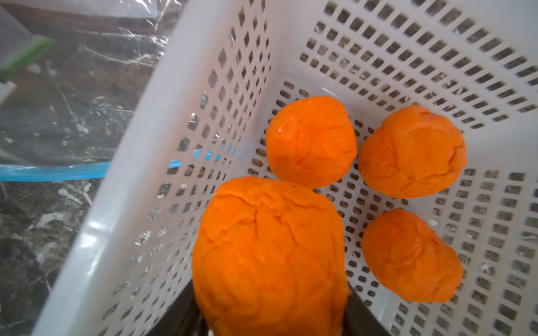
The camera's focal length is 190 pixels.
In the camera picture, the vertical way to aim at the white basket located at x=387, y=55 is up.
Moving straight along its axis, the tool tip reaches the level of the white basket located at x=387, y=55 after 3.7 inches.
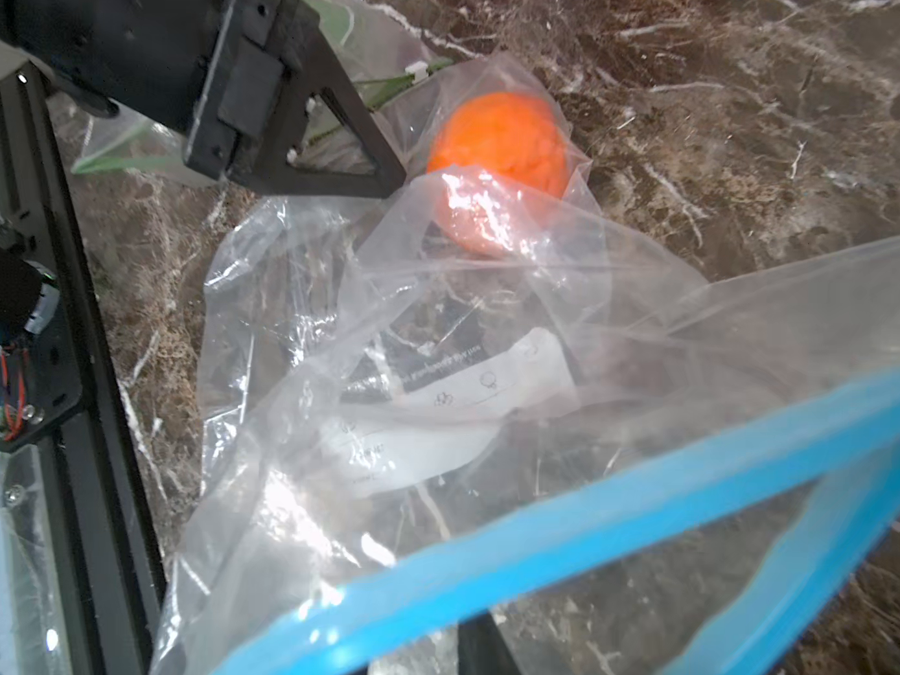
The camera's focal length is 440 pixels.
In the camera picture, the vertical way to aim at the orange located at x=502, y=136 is up.
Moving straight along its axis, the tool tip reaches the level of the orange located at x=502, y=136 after 7.2 inches.
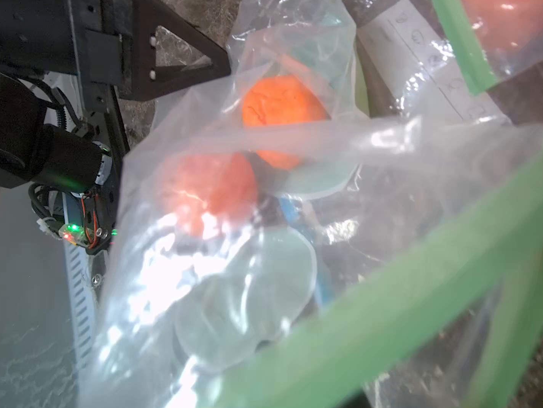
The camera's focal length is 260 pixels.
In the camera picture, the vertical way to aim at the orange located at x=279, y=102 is up.
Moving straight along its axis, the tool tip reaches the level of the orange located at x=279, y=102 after 5.4 inches.
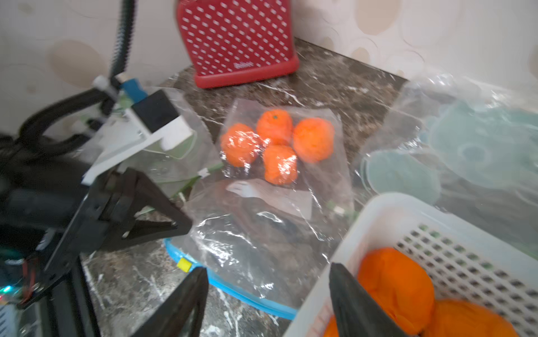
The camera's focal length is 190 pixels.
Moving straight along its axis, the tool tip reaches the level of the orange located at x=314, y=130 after 9.5 inches.
